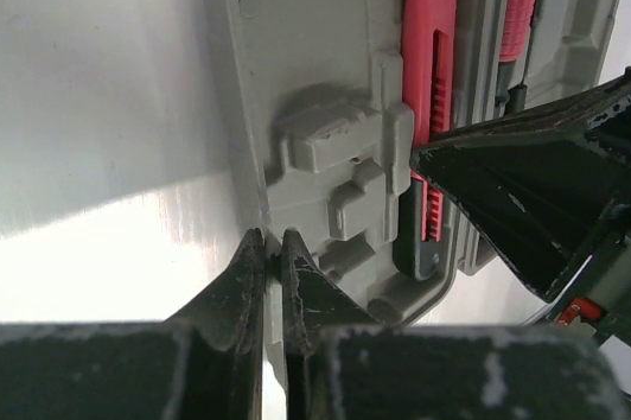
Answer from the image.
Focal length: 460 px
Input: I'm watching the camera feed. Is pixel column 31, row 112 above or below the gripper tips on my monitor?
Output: above
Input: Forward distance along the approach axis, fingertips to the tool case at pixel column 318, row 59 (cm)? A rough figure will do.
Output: 6 centimeters
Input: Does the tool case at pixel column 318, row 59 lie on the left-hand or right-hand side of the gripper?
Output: right
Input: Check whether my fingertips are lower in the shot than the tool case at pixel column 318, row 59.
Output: yes
